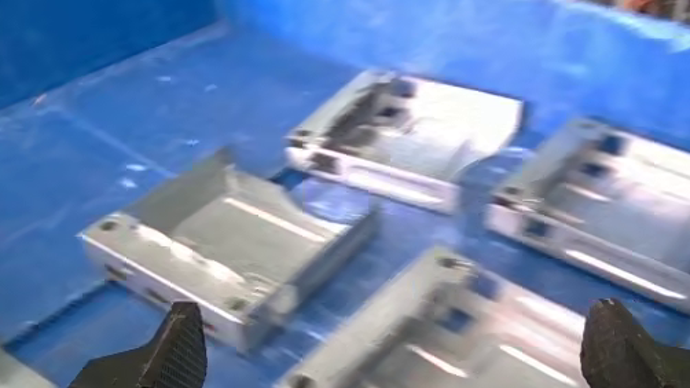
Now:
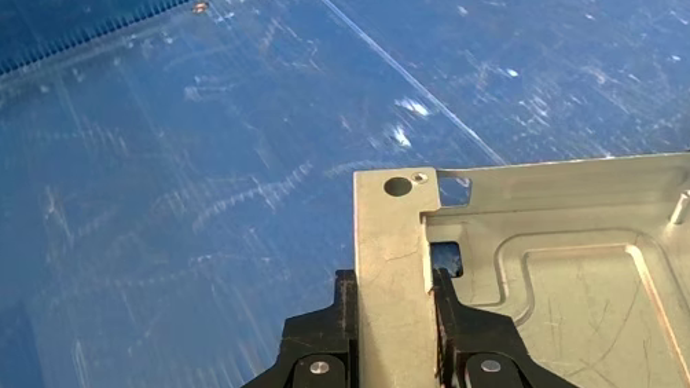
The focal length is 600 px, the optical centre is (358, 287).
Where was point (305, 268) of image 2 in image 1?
[74, 255]
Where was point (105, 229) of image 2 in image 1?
out of view
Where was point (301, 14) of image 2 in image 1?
[51, 125]
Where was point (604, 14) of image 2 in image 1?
[245, 106]
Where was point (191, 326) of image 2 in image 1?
[4, 296]
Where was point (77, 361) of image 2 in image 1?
out of view
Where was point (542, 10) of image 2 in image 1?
[209, 107]
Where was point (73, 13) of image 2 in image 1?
out of view
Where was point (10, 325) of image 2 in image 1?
out of view
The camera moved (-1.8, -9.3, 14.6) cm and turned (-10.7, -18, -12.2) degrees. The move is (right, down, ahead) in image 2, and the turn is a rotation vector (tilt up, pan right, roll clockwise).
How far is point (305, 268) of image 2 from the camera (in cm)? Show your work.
In image 1: (74, 255)
Lens distortion: small
Without the rotation = (74, 255) rotated by (10.7, 18, 12.2) degrees = (298, 111)
Disparity in y = 111 - 268 = -157 px
Pixels from centre = 111 - 287 = -176 px
Depth = (focal length * move down - pixels from centre * move ahead) / disparity = (600 * (-9.3) - (-176) * 14.6) / (-157) = (-5580 - (-2569.6)) / (-157) = -3010.4 / (-157) = 19.2 cm
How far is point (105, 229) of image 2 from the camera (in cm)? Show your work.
In image 1: out of view, so can't triangulate
Estimated depth ≈ 21.2 cm
